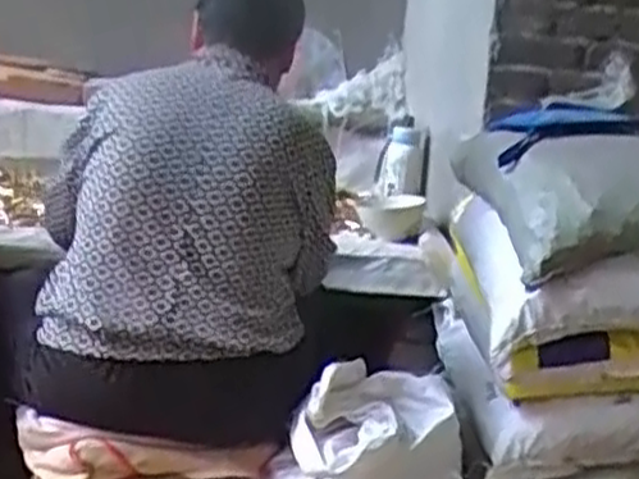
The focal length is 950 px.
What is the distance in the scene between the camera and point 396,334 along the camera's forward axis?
77.91 inches

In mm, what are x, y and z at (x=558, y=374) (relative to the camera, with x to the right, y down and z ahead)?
(379, 214, 1482)

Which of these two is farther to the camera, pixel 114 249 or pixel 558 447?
pixel 558 447

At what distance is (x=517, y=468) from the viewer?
57.97 inches

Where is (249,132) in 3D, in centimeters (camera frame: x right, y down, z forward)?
(-11.0, -16.7, 149.5)

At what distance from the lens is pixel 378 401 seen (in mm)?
1471

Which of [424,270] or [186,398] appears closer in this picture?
[186,398]

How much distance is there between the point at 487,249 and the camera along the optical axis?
1.649 metres

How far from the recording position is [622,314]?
1431 millimetres

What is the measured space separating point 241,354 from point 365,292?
1.870 ft

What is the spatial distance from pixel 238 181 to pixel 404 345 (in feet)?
2.321

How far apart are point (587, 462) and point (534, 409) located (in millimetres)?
116

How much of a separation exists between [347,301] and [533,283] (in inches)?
21.42

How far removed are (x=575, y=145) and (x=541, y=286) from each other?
24.6 centimetres

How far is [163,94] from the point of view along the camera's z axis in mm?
1455

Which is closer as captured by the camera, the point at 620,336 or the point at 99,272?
the point at 99,272

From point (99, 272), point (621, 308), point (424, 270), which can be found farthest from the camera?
point (424, 270)

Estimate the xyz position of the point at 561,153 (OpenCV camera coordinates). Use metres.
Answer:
(0.391, -0.140, 1.515)

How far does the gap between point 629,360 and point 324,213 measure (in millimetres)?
547

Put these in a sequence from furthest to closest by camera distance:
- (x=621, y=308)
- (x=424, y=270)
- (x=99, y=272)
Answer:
(x=424, y=270) → (x=621, y=308) → (x=99, y=272)

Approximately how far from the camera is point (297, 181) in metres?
1.461

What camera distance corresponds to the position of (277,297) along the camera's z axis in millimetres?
1459

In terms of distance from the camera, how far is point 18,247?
5.531 ft
